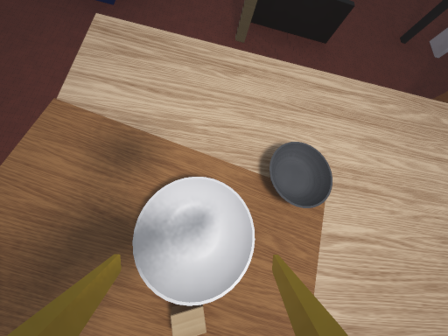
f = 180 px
Compared with the bowl at (193, 240), is pixel (249, 79) closer to the camera? Yes or no?
Answer: no
What's the range from the camera to the block at (187, 320) (cm)?
Answer: 19.9 centimetres
Please tell me the depth of pixel (175, 223) as seen from the camera. Give it in cm.
Answer: 24.1 centimetres
The block at (187, 320) is how far from the bowl at (193, 240) (cm)?
Answer: 8.1 centimetres
From this vantage point, how far off is pixel (100, 326) (cm)?
Answer: 20.1 centimetres
What depth does the camera see pixel (252, 79) at (cm)?
Answer: 34.3 centimetres
Pixel (24, 52) vs pixel (316, 215): is the first one farther from the camera? Yes or no?
Answer: yes
Find the depth of pixel (277, 42). Give it in cm.
Answer: 166.8 centimetres
